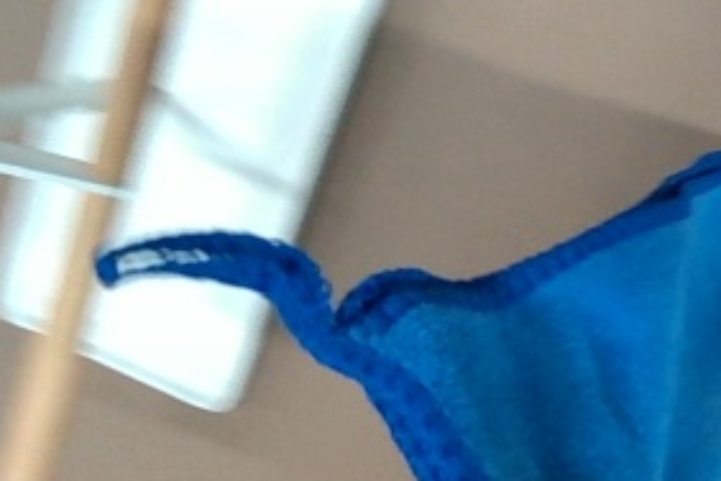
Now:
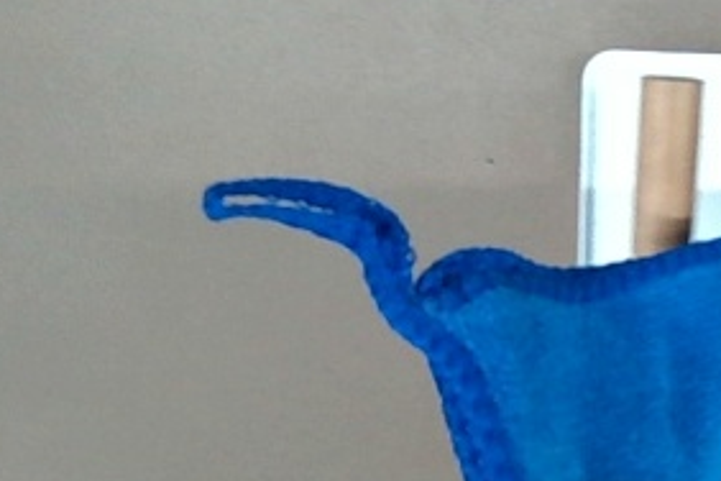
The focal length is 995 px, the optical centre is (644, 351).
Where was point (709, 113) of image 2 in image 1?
out of view
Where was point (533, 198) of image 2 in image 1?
out of view
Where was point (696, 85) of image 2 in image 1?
out of view
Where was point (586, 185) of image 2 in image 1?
out of view
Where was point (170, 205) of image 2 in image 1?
out of view
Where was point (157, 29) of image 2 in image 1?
out of view
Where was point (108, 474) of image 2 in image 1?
out of view
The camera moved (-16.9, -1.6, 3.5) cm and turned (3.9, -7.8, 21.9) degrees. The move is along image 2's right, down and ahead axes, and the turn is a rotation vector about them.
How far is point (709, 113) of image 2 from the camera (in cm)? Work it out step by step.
Match in image 1: out of view, so can't triangulate
Depth by eye ≈ 35.0 cm
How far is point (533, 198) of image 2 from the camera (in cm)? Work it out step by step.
Match in image 1: out of view, so can't triangulate
Depth by eye ≈ 36.9 cm
